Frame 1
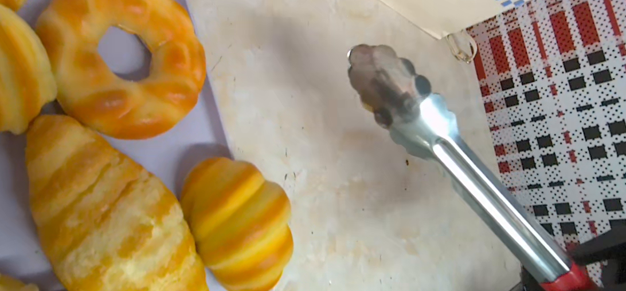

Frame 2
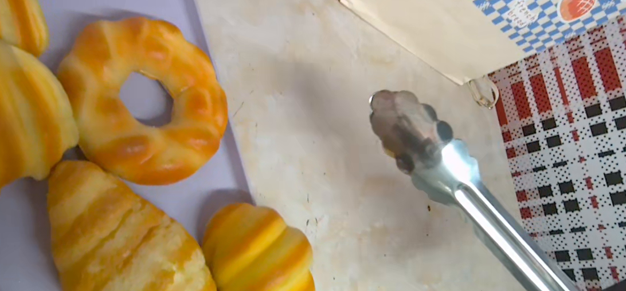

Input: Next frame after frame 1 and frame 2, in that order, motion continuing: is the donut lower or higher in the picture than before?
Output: Lower
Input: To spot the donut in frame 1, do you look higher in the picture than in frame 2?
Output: Yes
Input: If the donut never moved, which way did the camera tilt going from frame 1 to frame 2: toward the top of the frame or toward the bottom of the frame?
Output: Toward the top of the frame
